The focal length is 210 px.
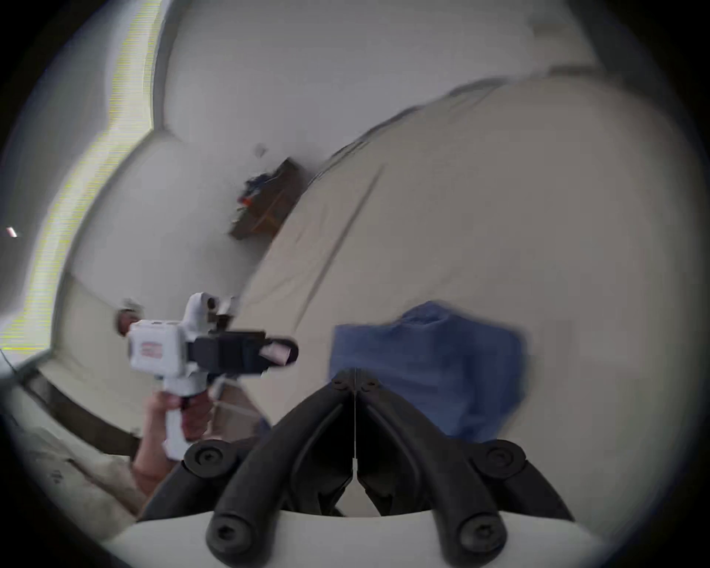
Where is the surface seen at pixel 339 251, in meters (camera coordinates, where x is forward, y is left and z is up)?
(0.564, 0.042, 0.089)

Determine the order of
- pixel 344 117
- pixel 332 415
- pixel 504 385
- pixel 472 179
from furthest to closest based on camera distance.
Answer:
pixel 344 117 → pixel 472 179 → pixel 504 385 → pixel 332 415

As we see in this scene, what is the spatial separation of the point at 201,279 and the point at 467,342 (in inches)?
94.70

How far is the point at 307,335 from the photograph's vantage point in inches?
18.72

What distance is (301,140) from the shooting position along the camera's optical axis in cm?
134.1

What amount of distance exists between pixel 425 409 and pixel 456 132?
26.49 inches

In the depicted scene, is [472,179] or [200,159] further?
[200,159]

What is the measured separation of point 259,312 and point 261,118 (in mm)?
1479

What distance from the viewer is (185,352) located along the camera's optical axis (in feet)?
0.58

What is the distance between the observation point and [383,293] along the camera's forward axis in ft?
1.22

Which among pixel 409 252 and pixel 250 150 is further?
pixel 250 150

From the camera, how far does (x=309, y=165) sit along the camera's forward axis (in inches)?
62.01

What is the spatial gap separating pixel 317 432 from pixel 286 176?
178.9cm

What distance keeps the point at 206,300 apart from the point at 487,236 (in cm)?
40.0

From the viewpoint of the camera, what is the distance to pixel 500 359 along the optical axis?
0.18 metres

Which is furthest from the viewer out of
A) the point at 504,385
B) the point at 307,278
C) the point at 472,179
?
the point at 307,278

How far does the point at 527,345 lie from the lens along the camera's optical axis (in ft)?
0.56

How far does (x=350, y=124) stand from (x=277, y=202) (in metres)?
0.78

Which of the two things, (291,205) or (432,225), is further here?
(291,205)

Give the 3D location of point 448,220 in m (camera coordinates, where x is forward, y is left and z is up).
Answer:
(0.344, -0.167, 0.114)

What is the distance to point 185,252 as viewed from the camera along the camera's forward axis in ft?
5.65

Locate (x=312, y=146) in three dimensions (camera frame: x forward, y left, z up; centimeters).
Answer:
(137.3, 32.6, 106.1)

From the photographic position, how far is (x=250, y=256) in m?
2.18
